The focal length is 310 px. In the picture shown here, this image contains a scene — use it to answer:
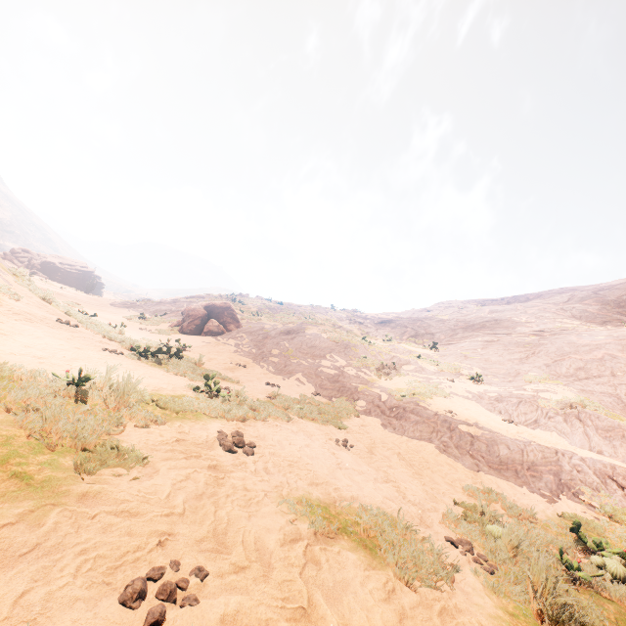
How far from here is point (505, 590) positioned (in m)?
3.16

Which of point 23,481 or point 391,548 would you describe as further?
point 391,548

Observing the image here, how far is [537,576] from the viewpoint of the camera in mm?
3152

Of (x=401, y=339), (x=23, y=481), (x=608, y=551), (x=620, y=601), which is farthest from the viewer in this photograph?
(x=401, y=339)

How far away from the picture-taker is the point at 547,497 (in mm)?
7168

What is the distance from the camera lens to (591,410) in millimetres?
10742

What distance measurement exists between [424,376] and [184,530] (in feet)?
46.7

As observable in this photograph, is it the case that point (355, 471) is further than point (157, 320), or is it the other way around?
point (157, 320)

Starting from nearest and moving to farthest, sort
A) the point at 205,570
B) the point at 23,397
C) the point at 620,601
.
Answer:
the point at 205,570 < the point at 23,397 < the point at 620,601

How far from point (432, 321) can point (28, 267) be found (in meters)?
63.5

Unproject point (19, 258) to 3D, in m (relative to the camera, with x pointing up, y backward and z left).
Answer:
(9.18, -52.91, 49.68)

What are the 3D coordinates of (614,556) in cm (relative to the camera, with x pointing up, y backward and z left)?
(-368, -474, -457)

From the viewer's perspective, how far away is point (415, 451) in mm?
8523

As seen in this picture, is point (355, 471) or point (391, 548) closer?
point (391, 548)

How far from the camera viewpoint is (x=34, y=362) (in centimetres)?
511

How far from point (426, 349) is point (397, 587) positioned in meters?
20.1

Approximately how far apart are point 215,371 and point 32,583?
398 inches

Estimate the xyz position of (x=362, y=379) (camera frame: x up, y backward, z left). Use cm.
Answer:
(-293, -1391, -220)

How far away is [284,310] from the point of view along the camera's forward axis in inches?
1145

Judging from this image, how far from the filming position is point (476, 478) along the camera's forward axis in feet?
25.0

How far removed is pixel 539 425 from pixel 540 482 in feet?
12.0

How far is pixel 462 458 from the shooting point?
8484mm

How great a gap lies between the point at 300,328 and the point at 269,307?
9.38m
